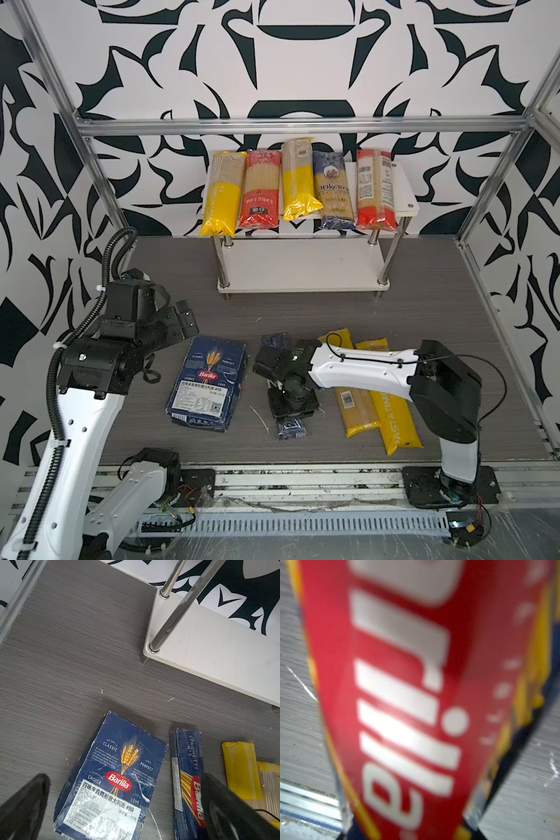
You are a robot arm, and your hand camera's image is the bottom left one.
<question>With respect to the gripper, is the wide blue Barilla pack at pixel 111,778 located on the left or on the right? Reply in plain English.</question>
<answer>To center on the wide blue Barilla pack at pixel 111,778, the arm must translate left.</answer>
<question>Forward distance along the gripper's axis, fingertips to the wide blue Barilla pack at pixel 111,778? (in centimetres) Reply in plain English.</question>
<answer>Only counting the approach direction, the wide blue Barilla pack at pixel 111,778 is forward of the fingertip plane by 11.7 cm.</answer>
